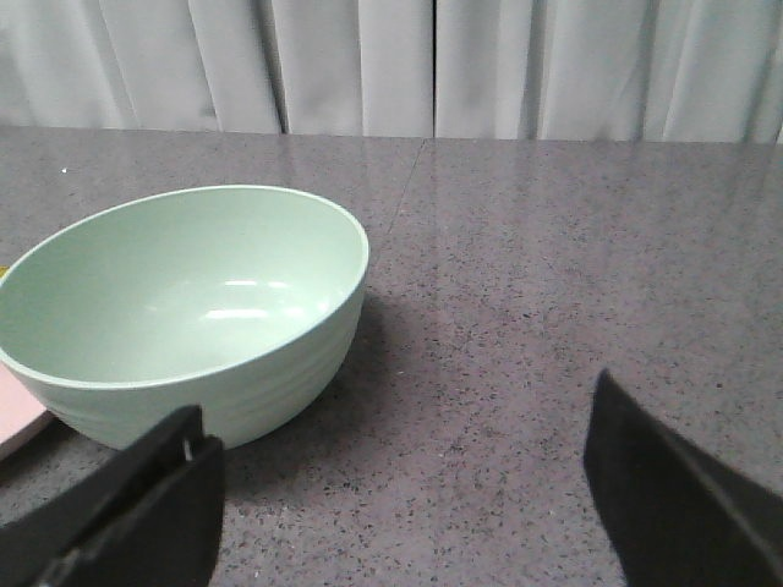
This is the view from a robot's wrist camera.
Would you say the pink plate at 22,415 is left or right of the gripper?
left
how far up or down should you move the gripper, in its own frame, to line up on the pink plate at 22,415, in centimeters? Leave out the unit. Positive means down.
13.0
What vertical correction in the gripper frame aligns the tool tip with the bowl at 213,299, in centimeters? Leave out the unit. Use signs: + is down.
9.0
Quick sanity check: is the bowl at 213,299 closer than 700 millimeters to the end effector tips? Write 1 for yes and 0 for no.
1
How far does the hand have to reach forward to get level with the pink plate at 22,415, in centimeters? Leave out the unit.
20.8
